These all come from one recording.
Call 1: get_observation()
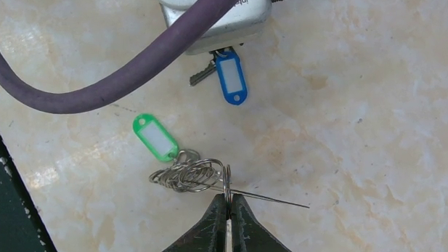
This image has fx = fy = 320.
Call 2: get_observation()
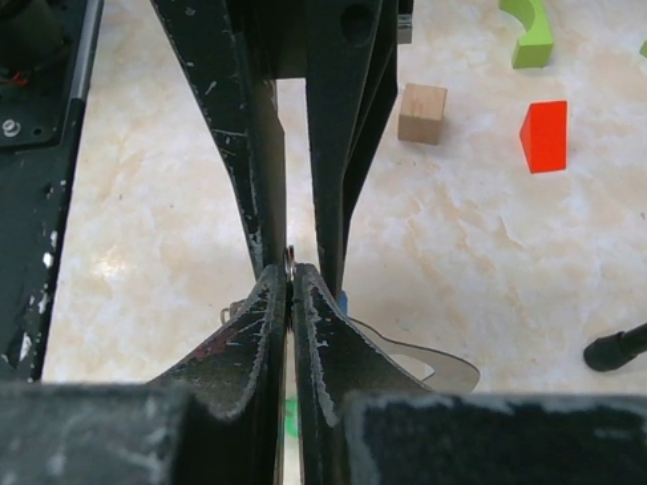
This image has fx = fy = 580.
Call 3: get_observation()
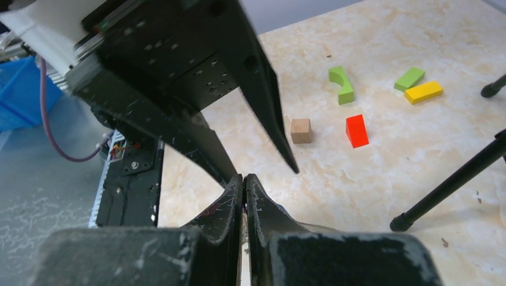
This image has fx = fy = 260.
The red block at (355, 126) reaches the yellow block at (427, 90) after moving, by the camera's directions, 125 mm to the right, 60 mm up and 18 mm forward.
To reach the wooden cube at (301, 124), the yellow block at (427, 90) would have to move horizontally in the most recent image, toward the left.
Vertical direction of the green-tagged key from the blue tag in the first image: down
